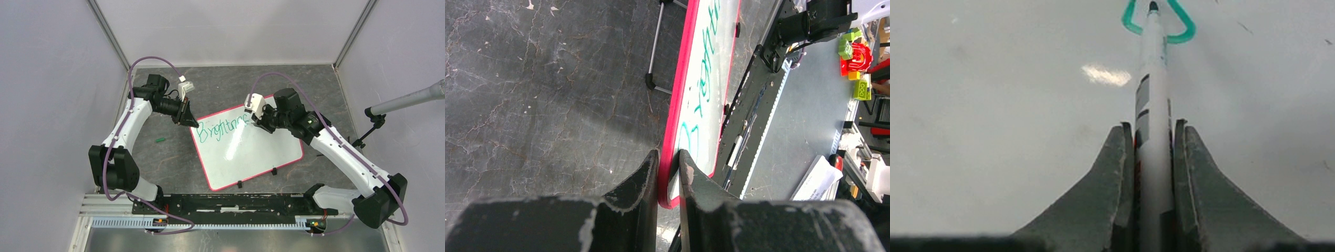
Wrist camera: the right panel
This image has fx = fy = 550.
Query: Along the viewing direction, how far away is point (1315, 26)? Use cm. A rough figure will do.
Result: Point (1315, 26) sits about 17 centimetres away.
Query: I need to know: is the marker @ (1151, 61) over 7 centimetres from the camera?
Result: Yep.
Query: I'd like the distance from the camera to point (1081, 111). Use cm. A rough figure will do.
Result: It's about 22 centimetres away.
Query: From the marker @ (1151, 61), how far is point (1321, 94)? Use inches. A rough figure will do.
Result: Best guess: 3 inches.
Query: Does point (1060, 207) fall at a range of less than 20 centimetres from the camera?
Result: Yep.
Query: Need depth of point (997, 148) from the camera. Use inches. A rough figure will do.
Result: It's about 10 inches away.
